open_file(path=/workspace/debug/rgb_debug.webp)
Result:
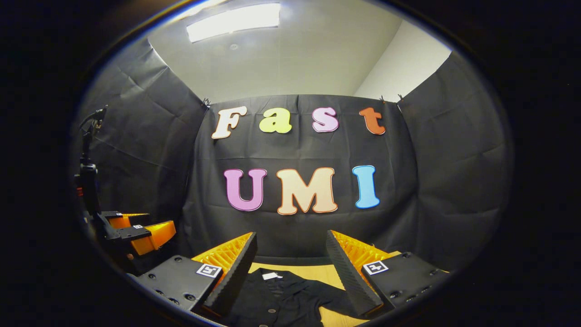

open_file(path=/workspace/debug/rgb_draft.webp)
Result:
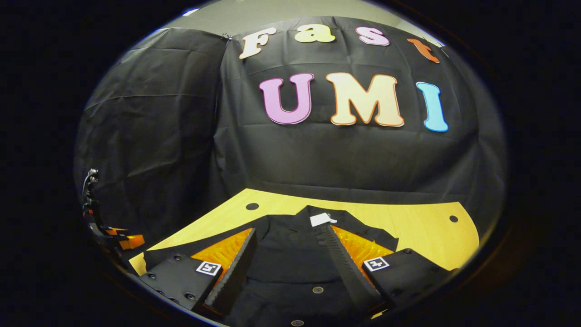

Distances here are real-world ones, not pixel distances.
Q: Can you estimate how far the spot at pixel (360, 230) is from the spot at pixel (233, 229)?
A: 15.3 inches.
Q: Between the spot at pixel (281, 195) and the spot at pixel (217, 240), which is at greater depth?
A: The spot at pixel (281, 195).
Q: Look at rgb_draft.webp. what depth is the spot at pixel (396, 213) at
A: 16.9 inches.
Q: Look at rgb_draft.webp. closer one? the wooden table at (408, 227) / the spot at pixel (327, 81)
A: The wooden table at (408, 227).
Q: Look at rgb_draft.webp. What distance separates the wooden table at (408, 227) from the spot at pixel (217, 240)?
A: 23.3 inches.
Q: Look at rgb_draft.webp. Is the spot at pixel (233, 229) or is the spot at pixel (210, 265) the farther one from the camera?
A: The spot at pixel (233, 229).
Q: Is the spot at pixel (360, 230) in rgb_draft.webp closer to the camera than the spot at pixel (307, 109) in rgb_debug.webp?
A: Yep.
